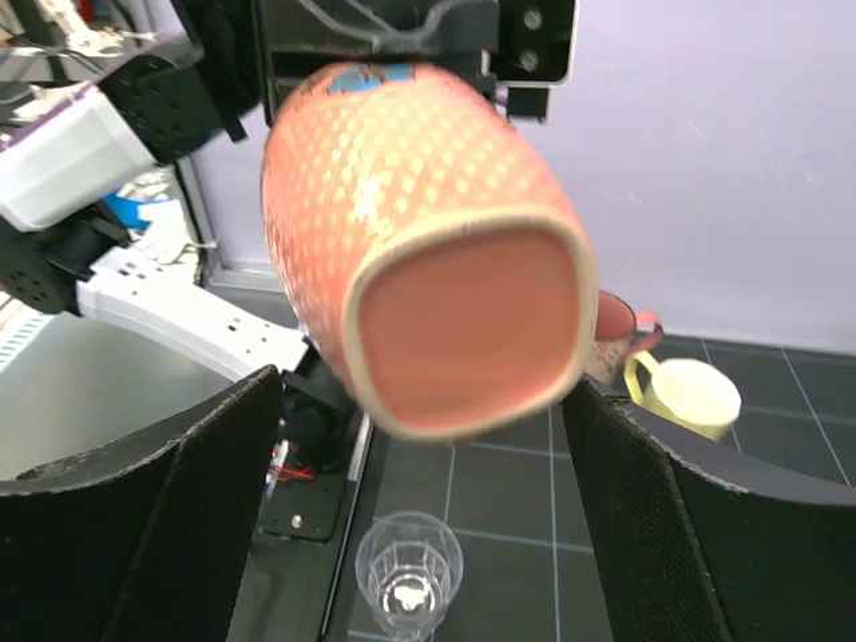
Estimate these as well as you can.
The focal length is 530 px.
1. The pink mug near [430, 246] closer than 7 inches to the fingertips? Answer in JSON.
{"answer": true}
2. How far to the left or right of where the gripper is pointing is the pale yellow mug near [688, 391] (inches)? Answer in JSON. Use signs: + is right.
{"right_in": 10.0}
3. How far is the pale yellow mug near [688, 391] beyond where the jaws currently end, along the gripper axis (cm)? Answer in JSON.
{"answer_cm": 19.3}
